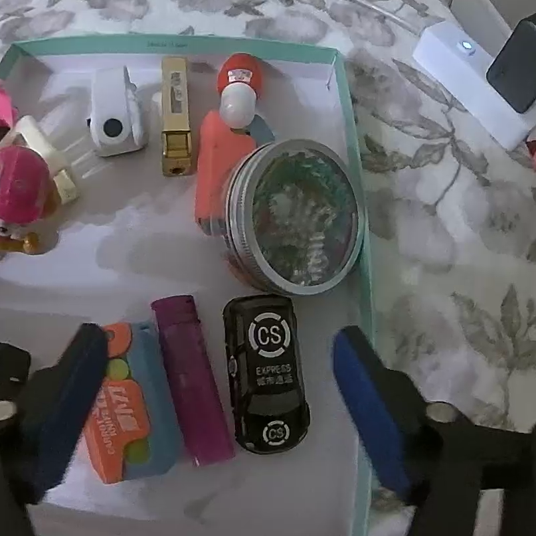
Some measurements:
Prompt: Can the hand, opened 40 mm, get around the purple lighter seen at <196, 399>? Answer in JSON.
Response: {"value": true}

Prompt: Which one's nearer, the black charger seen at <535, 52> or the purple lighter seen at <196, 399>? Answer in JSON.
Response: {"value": "purple lighter"}

